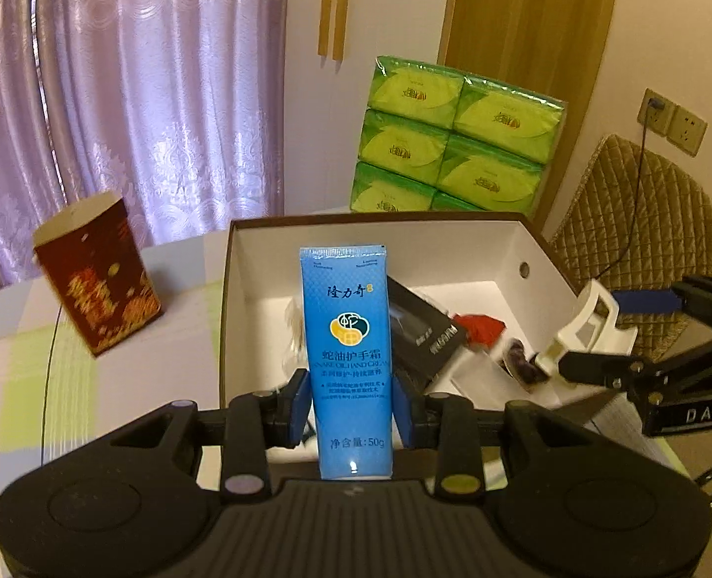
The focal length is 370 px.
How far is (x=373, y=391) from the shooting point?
14.8 centimetres

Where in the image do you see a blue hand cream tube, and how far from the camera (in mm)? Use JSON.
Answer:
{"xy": [349, 349], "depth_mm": 153}

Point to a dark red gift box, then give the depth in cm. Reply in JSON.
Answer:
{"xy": [98, 280], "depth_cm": 29.2}

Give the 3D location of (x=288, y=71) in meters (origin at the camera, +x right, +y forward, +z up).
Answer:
(-0.222, 1.051, 0.715)

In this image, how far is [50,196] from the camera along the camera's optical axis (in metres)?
0.93

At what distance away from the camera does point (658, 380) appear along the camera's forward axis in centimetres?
12.1

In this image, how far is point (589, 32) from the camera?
546mm

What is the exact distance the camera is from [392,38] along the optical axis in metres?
0.57

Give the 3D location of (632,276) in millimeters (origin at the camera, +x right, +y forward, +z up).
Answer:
(638, 676, 30)

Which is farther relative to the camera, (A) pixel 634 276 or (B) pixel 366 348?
(A) pixel 634 276

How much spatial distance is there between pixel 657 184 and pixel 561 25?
1.281 feet

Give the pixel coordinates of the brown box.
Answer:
(230, 329)

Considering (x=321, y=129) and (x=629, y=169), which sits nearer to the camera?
(x=629, y=169)

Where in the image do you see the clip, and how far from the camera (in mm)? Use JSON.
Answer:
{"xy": [589, 329], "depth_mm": 199}

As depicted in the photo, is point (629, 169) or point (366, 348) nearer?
point (366, 348)

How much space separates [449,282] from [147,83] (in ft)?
3.77

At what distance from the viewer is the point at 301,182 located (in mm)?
1220

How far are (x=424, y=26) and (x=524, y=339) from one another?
50.6cm

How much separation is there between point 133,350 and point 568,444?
42.0cm

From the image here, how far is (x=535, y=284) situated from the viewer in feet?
1.34

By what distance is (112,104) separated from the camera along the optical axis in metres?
0.92

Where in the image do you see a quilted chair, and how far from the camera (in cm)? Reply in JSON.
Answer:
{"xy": [648, 250], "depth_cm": 62.7}
